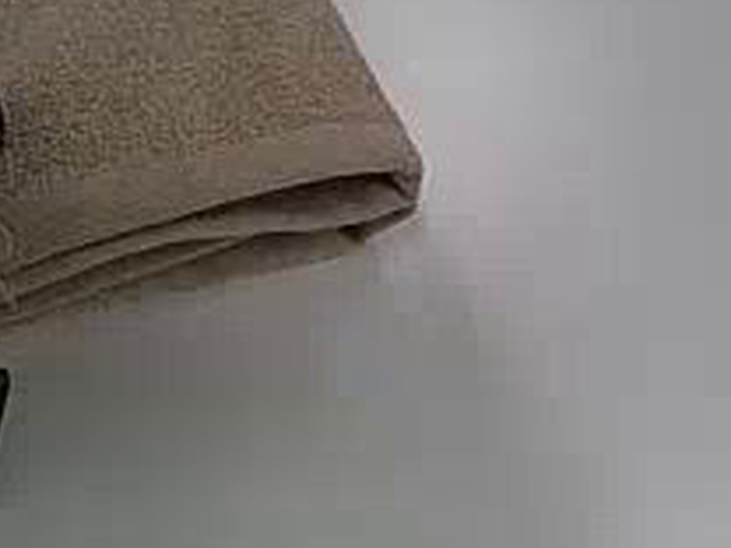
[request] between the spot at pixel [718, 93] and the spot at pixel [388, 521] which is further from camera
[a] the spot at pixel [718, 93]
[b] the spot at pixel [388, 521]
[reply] [a]
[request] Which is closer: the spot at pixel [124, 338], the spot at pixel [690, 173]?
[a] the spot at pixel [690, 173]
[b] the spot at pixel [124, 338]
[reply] [b]
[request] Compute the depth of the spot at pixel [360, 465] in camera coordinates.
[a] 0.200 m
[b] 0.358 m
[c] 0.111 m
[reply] [a]
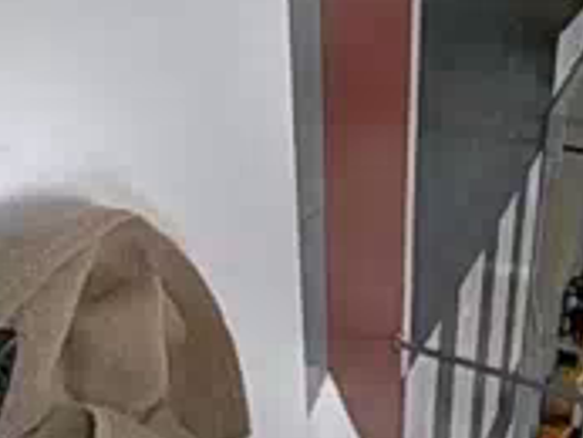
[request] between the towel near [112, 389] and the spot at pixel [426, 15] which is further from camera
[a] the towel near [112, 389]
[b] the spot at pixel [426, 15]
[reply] [b]
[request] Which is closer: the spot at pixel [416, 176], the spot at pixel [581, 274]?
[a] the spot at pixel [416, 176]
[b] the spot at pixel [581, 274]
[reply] [a]
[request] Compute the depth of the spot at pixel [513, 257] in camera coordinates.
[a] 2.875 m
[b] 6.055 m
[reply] [b]
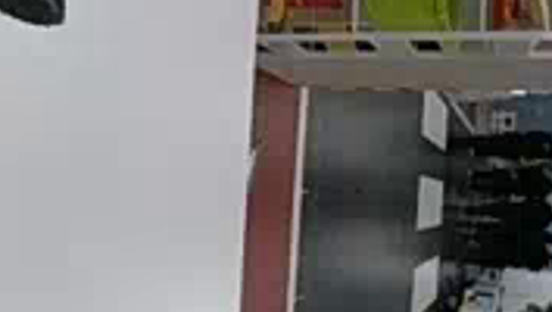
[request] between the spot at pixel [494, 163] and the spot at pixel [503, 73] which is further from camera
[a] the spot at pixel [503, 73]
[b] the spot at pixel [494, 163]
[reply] [b]
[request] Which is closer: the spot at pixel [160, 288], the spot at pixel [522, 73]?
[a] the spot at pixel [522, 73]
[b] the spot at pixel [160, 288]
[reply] [b]
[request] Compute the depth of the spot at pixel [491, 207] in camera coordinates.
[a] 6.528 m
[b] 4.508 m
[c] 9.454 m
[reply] [c]
